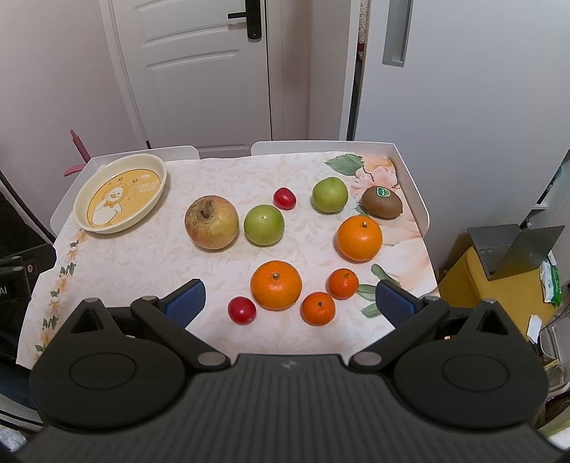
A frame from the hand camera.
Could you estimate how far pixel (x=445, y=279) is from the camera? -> Maybe 34.8in.
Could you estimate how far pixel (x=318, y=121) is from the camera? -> Maybe 35.3in.
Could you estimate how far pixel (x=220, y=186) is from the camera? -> Maybe 17.4in.
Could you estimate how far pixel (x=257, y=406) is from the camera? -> Maybe 1.6in.
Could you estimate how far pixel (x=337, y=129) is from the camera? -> Maybe 21.7in.
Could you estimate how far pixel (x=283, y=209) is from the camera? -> Maybe 16.0in.
